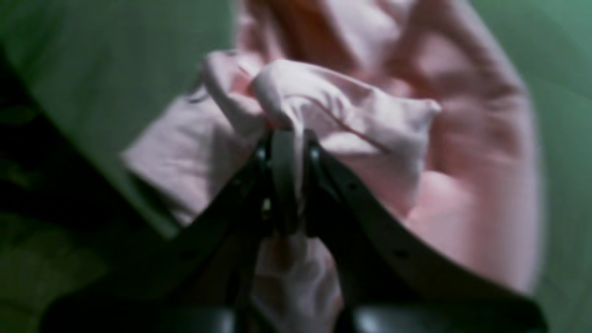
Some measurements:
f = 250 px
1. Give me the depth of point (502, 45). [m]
Around 0.230 m.
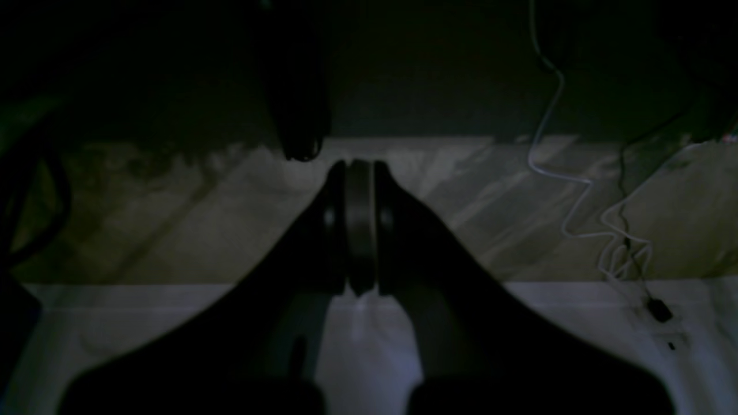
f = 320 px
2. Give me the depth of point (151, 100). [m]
Around 0.631 m.
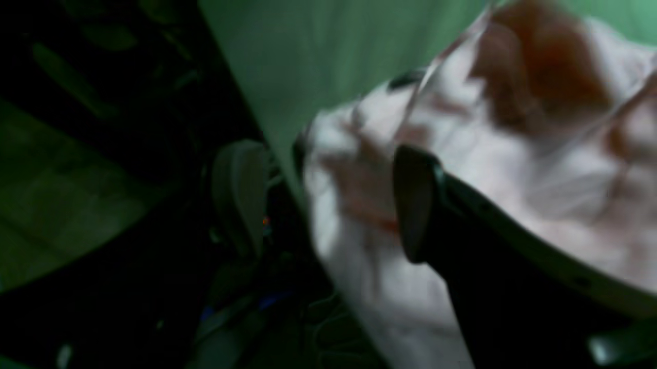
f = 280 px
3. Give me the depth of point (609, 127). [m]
Around 0.194 m.
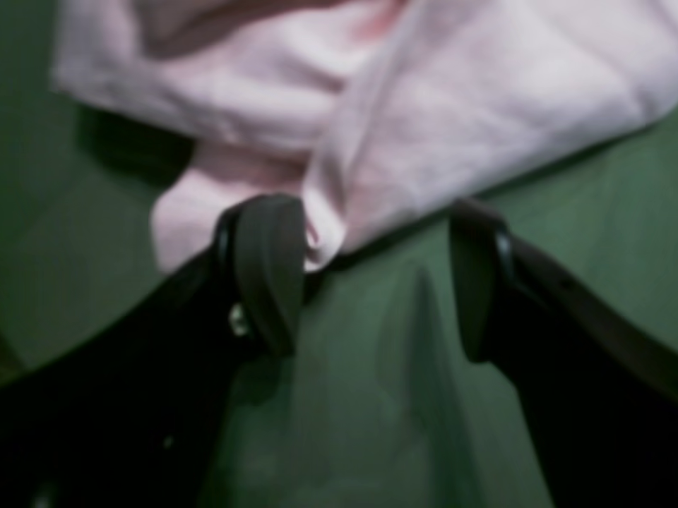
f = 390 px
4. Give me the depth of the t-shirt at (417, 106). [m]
Around 0.115 m.
